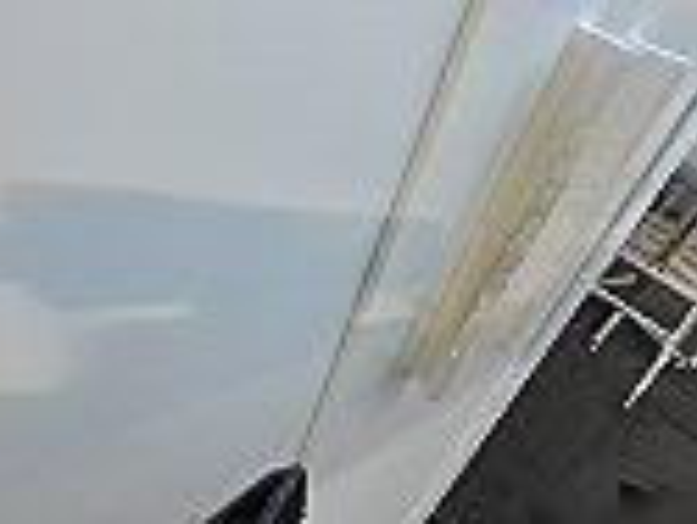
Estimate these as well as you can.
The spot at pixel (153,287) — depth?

16.0 centimeters.

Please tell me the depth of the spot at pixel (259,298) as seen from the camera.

19.8 centimeters.

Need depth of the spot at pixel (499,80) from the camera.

20.3 centimeters.

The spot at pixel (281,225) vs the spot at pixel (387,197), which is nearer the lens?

The spot at pixel (281,225).

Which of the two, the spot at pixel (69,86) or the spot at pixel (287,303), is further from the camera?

The spot at pixel (287,303).

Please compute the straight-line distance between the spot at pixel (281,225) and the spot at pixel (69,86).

8.3 centimeters.

